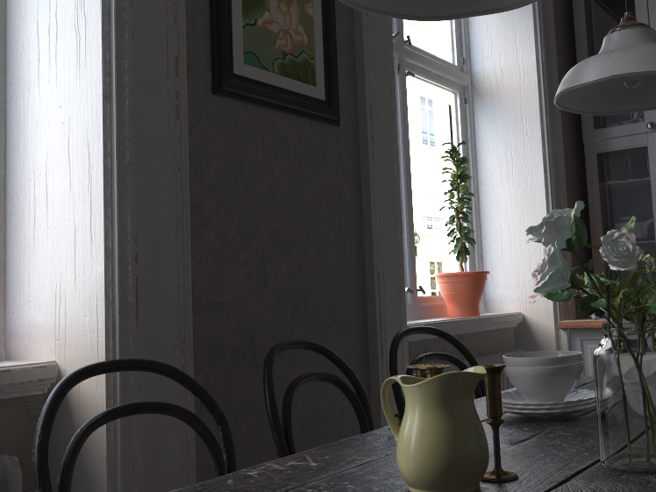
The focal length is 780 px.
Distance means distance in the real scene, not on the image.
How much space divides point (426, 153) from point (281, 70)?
28.5 ft

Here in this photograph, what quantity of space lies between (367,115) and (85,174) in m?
1.00

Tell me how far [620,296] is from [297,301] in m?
1.17

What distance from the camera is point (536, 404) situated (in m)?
1.61

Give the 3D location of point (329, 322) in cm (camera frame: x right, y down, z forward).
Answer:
(1, 22, 229)

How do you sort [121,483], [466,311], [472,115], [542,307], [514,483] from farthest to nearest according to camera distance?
1. [472,115]
2. [542,307]
3. [466,311]
4. [121,483]
5. [514,483]

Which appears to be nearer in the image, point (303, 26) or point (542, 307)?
point (303, 26)

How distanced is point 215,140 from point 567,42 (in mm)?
2838

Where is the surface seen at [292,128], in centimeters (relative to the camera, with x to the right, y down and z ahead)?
(-10, -34, 223)

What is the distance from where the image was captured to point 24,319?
1870 mm

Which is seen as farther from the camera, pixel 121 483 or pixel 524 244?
pixel 524 244

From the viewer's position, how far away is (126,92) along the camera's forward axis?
175 centimetres

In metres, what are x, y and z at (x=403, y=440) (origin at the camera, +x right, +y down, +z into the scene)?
(0.11, 0.28, 1.11)

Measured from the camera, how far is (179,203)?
184 centimetres

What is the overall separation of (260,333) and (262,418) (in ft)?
0.71

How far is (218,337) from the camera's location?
1947 mm

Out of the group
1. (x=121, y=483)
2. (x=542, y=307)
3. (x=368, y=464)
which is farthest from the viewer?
(x=542, y=307)

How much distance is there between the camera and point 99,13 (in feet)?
5.73

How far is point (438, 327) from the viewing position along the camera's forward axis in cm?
311

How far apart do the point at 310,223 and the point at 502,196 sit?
1.85 m

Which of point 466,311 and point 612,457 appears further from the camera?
point 466,311

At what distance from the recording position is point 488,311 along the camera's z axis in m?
3.88

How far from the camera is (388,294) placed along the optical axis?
8.19ft
